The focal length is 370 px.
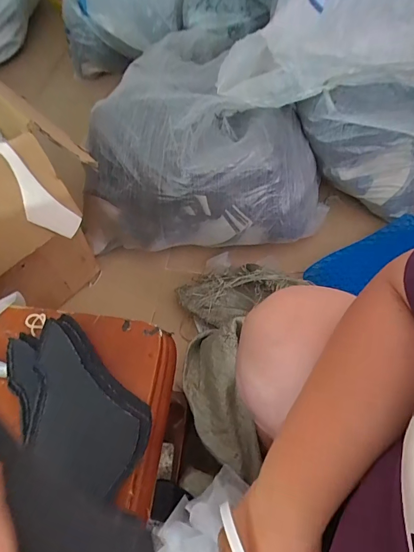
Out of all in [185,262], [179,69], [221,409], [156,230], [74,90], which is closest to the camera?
[221,409]

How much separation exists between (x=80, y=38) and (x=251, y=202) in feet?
3.137

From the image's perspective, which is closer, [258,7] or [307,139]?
[307,139]

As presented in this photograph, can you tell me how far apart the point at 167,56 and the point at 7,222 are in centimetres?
67.6

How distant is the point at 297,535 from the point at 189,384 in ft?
1.350

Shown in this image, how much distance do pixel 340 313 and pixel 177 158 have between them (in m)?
0.465

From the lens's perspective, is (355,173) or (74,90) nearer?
(355,173)

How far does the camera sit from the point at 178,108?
732 millimetres

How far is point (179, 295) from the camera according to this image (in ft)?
2.763

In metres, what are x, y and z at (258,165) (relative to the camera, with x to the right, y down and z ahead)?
(0.102, -0.216, 0.732)

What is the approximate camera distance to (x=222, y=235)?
32.19 inches

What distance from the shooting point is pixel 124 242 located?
871mm

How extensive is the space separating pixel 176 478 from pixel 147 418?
33.1 centimetres

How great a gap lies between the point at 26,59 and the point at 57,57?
0.547ft

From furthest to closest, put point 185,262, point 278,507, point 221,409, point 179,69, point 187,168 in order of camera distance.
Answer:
point 179,69, point 185,262, point 187,168, point 221,409, point 278,507

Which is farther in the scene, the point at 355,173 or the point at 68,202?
the point at 355,173

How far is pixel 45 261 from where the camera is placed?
0.788 meters

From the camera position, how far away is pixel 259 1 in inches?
40.98

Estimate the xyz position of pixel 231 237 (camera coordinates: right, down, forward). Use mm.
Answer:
(53, -84, 823)

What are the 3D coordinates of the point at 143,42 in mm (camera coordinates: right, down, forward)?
(-202, -747, 1198)

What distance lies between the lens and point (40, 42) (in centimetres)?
132.4

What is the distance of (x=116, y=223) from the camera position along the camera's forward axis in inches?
32.72

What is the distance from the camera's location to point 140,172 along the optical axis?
750mm
